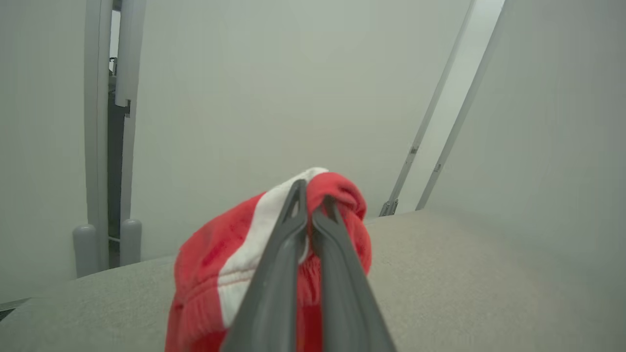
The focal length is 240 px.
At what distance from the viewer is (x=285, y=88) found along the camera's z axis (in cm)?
60.1

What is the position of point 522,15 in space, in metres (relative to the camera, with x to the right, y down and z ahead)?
(0.765, -0.575, 0.815)

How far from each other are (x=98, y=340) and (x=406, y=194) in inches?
48.82

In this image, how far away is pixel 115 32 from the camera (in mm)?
376

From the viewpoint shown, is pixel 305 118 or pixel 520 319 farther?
pixel 305 118

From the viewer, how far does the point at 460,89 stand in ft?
3.310

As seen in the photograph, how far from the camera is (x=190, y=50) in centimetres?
44.8

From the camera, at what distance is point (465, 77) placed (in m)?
0.991

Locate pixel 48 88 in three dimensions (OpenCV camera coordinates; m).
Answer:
(-0.411, -0.135, 0.352)

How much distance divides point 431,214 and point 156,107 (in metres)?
0.735

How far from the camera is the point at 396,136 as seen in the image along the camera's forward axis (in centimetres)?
101.0

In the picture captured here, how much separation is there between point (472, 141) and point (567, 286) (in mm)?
626

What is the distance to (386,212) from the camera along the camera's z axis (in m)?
1.262

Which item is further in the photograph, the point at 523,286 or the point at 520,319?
the point at 523,286

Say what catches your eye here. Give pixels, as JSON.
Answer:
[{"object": "red garment", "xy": [214, 259]}]

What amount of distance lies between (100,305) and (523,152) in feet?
3.767

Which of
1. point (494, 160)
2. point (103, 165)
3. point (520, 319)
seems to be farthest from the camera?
point (494, 160)

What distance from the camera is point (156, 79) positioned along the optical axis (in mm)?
436
